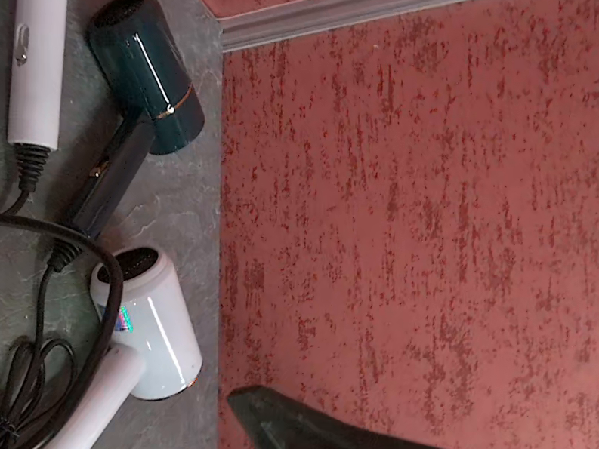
- From the camera, how far is the spot at (131, 140)?
- 0.418 meters
- From the camera, how far is the spot at (197, 76)?
- 0.645 meters
- From the camera, how far is the spot at (493, 318)?
- 0.678 meters
- From the camera, how far is the spot at (118, 29)?
- 0.397 meters
- From the camera, how far is the spot at (374, 232)?
- 0.720 meters
